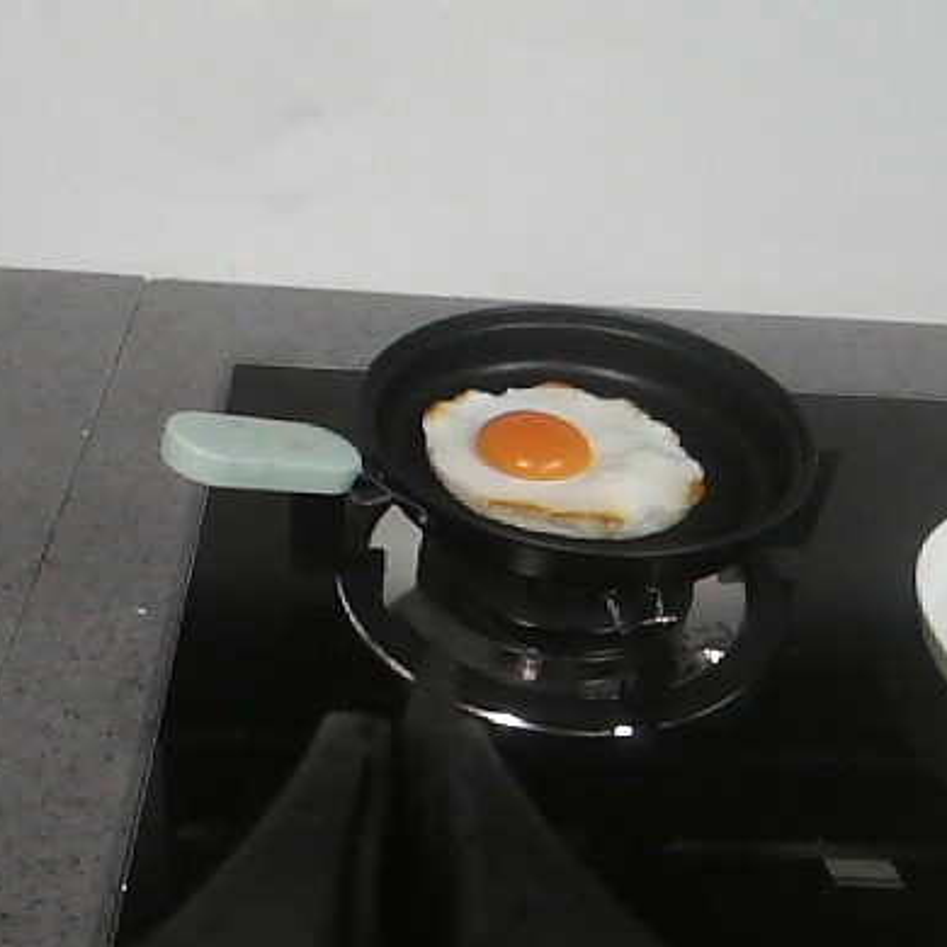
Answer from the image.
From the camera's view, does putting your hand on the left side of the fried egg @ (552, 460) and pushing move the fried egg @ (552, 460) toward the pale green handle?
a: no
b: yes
a
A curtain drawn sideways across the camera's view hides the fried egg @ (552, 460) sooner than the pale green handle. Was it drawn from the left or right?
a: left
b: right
b
